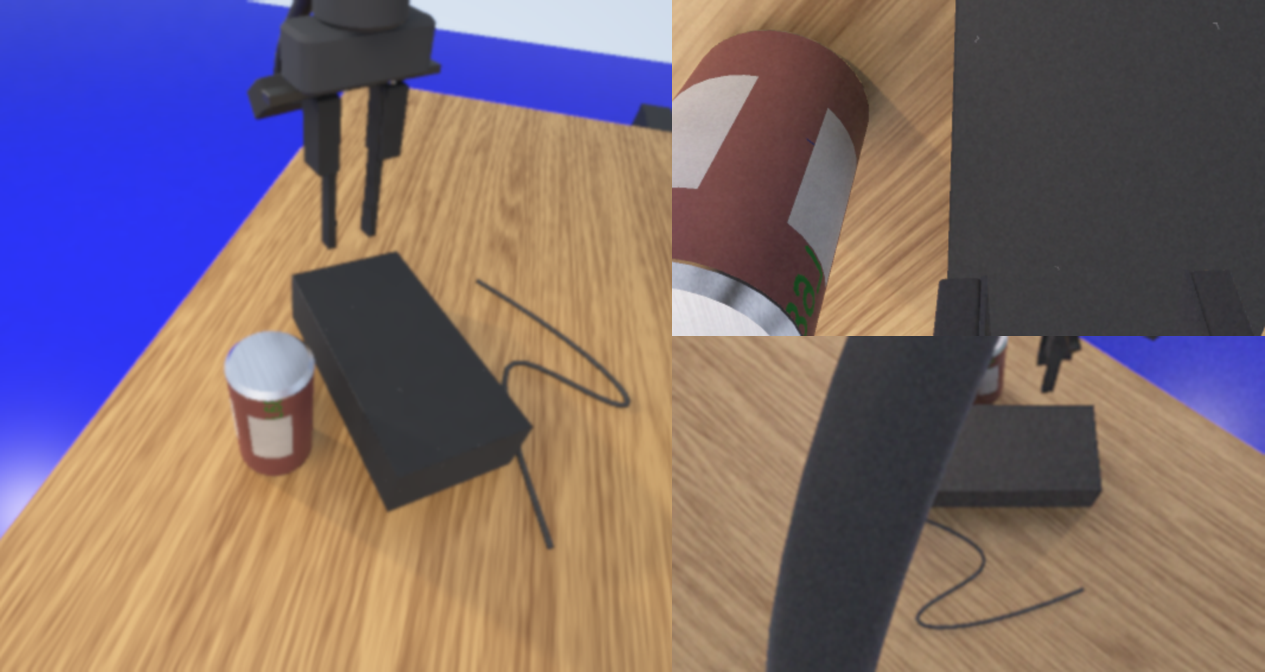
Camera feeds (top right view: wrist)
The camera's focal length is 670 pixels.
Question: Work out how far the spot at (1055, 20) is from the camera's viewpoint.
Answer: Approx. 18.0 cm.

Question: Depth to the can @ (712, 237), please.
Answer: Approx. 17.1 cm.

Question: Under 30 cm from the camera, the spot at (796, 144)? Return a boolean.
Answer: True

